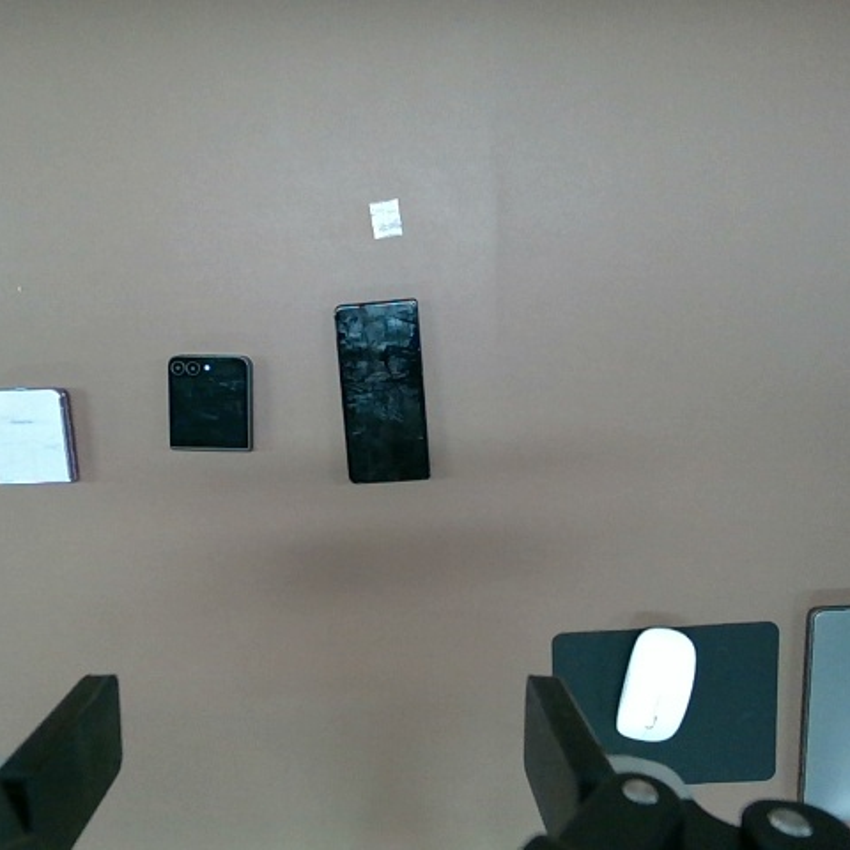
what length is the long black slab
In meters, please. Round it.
0.16
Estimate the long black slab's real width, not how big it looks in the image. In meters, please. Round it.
0.07
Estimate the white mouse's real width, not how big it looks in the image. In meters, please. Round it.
0.06
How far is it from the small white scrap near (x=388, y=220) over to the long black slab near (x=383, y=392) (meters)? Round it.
0.14
